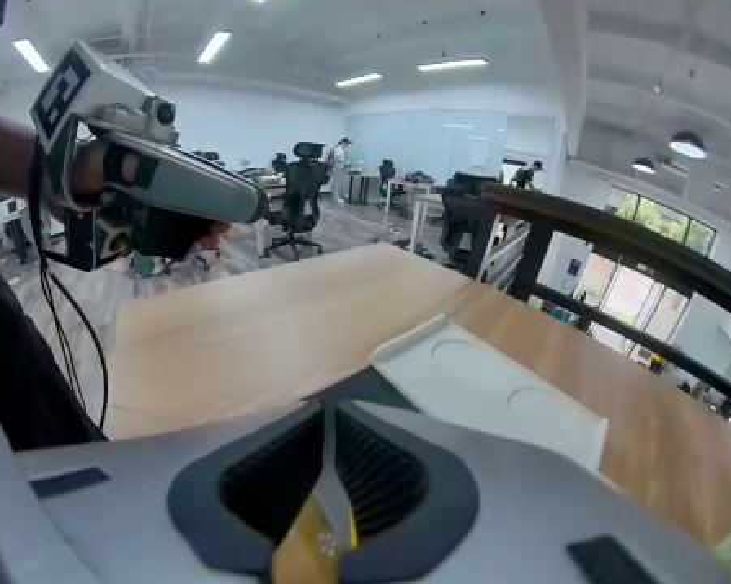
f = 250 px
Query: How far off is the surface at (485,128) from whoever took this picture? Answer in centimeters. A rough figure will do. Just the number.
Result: 398
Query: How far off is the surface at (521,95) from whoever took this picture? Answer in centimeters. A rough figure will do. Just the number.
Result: 338
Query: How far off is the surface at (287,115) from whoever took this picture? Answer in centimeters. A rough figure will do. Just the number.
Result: 461
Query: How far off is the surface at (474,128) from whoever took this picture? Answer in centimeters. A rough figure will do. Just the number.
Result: 408
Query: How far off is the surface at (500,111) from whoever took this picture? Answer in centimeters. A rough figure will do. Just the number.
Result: 371
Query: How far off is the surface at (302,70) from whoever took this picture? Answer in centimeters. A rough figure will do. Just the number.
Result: 422
